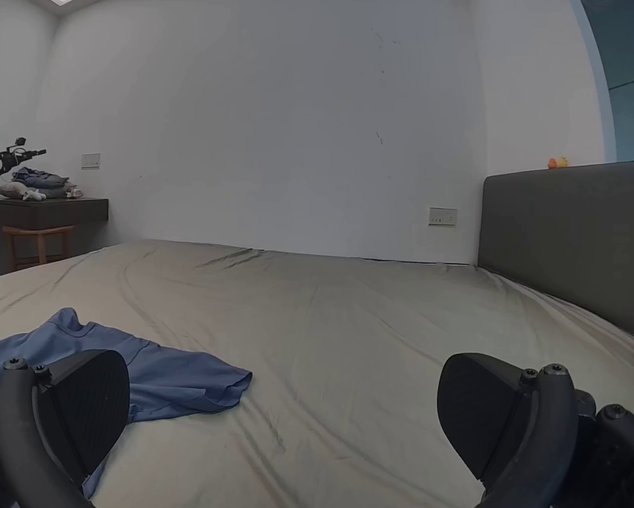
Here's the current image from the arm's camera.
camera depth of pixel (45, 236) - 0.992 meters.
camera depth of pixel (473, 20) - 1.196 meters.
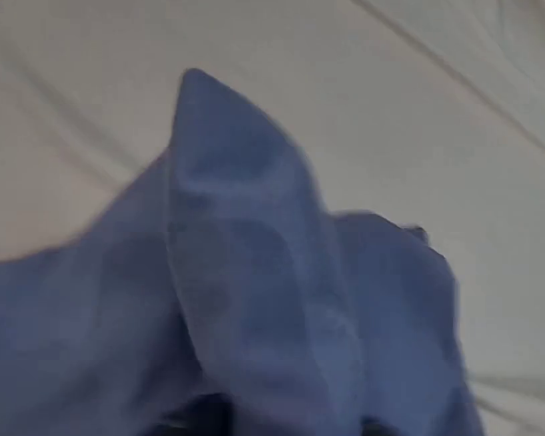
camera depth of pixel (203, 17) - 0.255 meters.
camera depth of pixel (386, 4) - 0.319 meters.
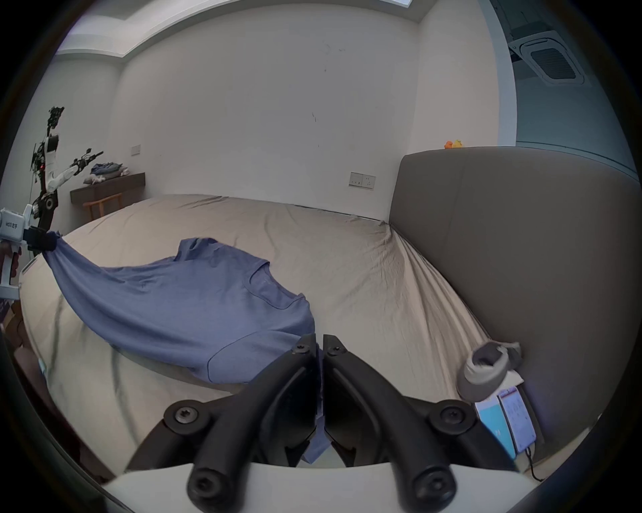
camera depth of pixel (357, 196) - 1.281 meters.
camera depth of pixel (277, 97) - 0.977 meters.
